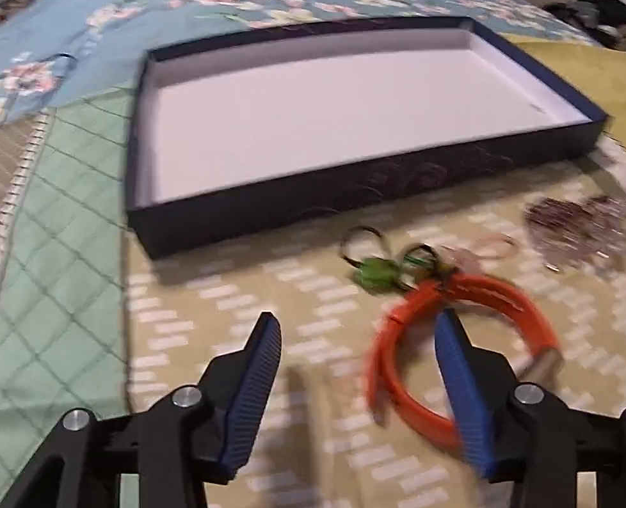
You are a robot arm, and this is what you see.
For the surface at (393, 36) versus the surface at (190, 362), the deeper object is the surface at (393, 36).
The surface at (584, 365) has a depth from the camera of 0.137 meters.
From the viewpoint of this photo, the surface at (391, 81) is 0.282 meters away.
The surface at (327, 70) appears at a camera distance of 0.292 meters.
